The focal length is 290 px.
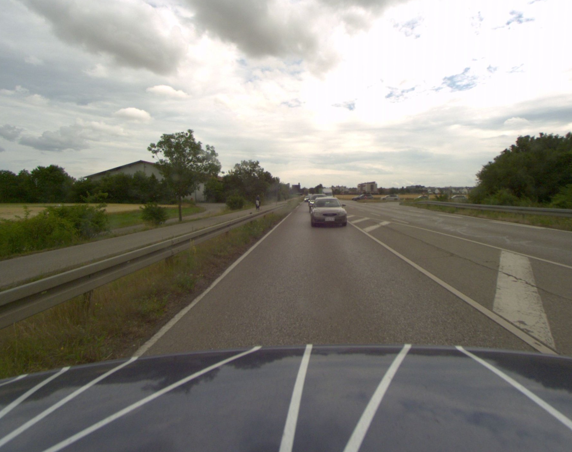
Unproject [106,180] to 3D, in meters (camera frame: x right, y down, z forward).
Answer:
(-36.22, -9.57, 62.26)

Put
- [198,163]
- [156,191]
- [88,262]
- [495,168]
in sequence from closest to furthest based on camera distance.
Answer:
1. [88,262]
2. [198,163]
3. [495,168]
4. [156,191]

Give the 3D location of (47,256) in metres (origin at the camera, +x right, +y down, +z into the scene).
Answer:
(-7.27, 0.89, 9.77)

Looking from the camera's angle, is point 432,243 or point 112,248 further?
point 112,248

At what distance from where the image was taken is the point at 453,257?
7012 mm

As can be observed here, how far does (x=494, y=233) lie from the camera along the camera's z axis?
10.6 metres

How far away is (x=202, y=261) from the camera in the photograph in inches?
273

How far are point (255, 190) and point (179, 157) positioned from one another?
34962 millimetres

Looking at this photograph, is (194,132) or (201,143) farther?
(201,143)

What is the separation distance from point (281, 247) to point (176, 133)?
16.4 m

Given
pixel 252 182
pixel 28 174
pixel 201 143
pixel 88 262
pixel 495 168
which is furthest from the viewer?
pixel 28 174

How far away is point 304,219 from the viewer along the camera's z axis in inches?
781

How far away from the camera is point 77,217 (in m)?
13.3

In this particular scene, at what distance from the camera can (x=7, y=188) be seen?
6283cm

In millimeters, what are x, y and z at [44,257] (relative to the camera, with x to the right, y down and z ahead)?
(-7350, 897, 9748)

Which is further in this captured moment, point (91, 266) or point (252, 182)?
point (252, 182)

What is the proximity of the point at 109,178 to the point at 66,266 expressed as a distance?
60938mm

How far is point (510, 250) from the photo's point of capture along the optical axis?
765cm

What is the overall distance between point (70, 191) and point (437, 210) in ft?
217

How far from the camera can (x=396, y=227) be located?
537 inches

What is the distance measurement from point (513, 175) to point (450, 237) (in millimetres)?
20497

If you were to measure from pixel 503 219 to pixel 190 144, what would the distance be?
770 inches

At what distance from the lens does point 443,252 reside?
7.77m
